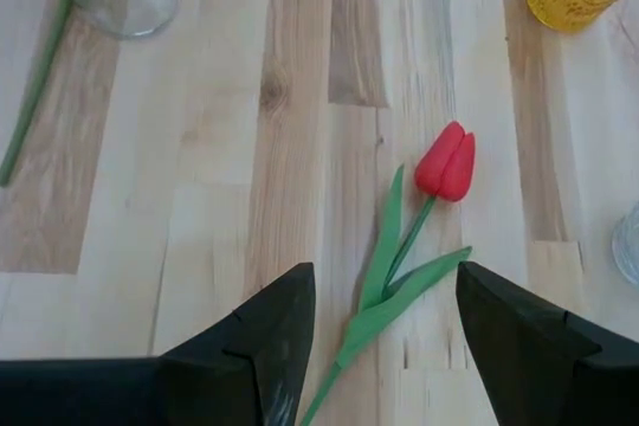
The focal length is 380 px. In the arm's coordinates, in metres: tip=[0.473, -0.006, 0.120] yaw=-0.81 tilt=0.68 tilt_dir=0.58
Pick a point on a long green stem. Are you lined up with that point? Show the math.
Long green stem: pixel (412, 236)
Going straight down, the gripper lands at: (340, 308)
Error right in the image ≈ 0.043 m
Error up in the image ≈ 0.043 m
Image right, in the arm's axes = (cos(yaw), sin(yaw)) = (cos(-0.81), sin(-0.81)) = (0.689, -0.724)
Image up, in the arm's axes = (-sin(yaw), cos(yaw)) = (0.724, 0.689)
Move = error right × image right + error up × image up = 0.043 × (0.689, -0.724) + 0.043 × (0.724, 0.689) = (0.061, -0.002) m
Goal = tip + move = (0.473, -0.006) + (0.061, -0.002) = (0.534, -0.008) m
Length of the move = √(0.061² + (-0.002)²) = 0.061 m
Lined up (within 0.02 m)? 0.061 ≥ 0.02, so no
